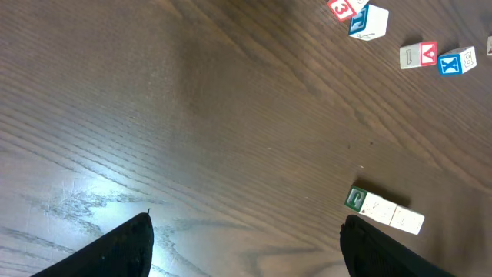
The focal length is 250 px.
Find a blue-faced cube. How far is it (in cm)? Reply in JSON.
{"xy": [457, 61], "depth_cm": 34.4}
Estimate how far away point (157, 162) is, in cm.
26.0
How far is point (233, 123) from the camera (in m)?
0.282
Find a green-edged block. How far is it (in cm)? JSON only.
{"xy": [354, 201], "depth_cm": 33.2}
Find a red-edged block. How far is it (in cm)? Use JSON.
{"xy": [429, 45], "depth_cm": 31.9}
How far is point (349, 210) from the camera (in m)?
0.350
